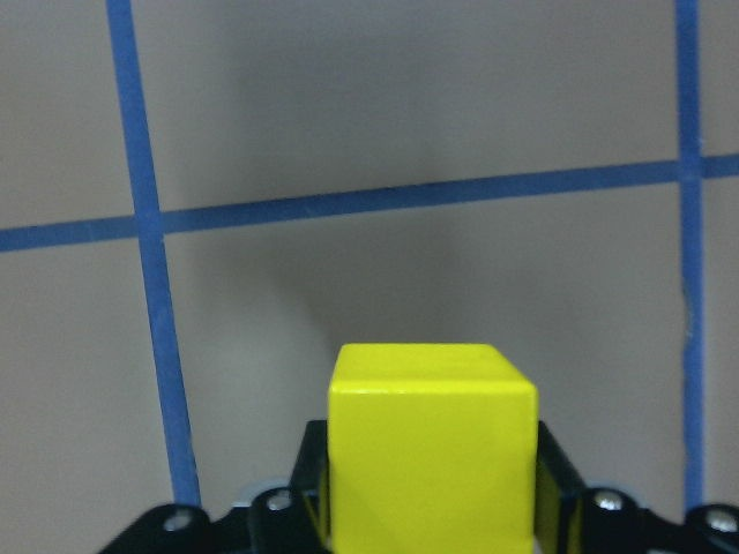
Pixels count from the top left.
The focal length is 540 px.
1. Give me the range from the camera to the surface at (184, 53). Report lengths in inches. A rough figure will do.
Depth: 9 in.
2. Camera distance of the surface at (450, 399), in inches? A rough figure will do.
Estimated at 5 in.
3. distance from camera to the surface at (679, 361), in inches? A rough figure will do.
It's about 10 in away.
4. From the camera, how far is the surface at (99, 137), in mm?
234 mm or so.
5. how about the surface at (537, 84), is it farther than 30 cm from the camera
Nope
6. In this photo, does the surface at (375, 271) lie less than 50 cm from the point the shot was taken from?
Yep
